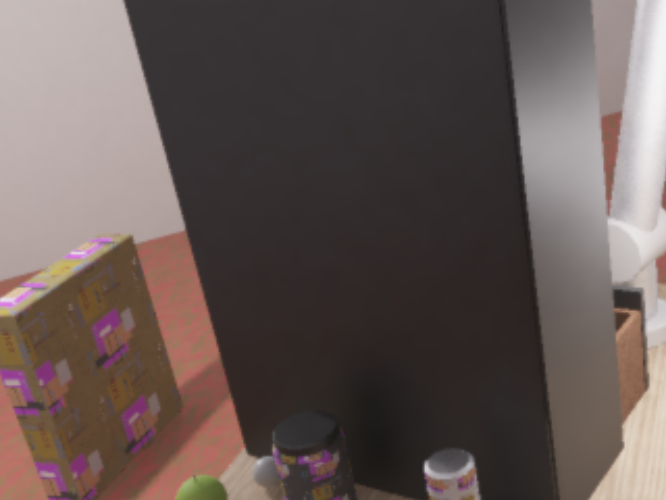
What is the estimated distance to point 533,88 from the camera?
885 mm

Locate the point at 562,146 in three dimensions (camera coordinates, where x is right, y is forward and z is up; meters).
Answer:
(0.231, 0.946, 0.104)

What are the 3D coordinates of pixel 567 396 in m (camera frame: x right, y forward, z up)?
(0.254, 1.015, -0.160)

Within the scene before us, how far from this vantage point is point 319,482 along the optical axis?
110.7cm

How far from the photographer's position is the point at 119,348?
113.51 inches

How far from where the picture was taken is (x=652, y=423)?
1.205 m

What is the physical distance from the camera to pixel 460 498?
0.989 meters

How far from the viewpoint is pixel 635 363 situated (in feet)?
3.997

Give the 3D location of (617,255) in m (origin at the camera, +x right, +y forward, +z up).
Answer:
(0.409, 1.340, -0.007)

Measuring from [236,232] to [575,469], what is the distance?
1.582 feet

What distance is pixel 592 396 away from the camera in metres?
1.071

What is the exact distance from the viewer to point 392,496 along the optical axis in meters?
1.184

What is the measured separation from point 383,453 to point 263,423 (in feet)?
0.642

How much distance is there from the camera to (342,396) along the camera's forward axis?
117.0 centimetres
